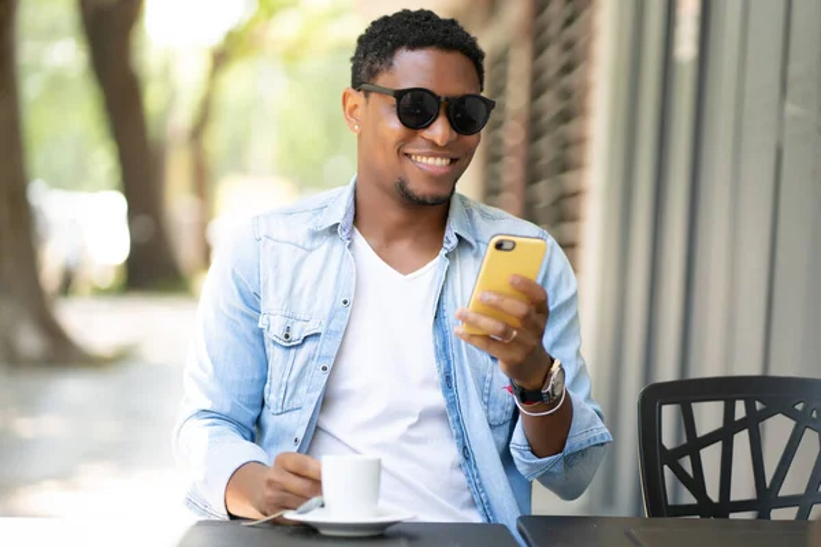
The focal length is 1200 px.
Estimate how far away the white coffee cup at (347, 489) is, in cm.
177.8
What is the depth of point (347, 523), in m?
1.776
